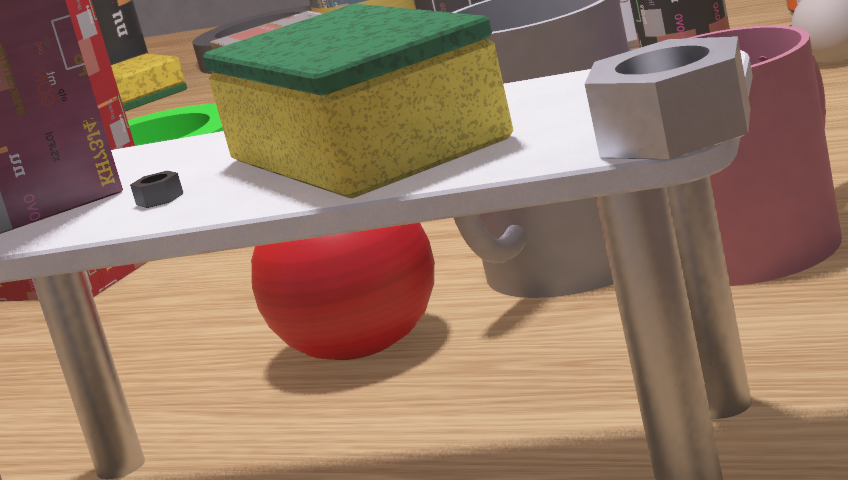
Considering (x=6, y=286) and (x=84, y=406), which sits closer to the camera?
(x=84, y=406)

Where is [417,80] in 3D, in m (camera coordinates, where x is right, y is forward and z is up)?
(-0.002, 0.438, 0.044)

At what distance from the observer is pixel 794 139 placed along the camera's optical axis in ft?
2.01

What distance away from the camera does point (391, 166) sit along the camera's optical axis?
43.9 cm

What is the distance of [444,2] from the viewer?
110.7 centimetres

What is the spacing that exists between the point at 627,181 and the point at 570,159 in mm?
20

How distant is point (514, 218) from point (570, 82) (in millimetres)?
159

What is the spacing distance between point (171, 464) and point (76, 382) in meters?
0.05

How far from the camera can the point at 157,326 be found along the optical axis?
74.5 cm

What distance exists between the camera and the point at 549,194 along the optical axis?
417mm

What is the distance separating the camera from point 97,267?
0.46 meters

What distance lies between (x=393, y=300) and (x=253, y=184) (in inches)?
6.09

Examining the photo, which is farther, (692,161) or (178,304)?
(178,304)

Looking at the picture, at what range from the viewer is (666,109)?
1.310 feet

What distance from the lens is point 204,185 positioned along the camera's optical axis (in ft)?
1.60

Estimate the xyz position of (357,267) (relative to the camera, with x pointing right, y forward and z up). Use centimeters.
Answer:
(-2.5, 61.2, -1.0)

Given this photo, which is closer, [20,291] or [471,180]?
[471,180]
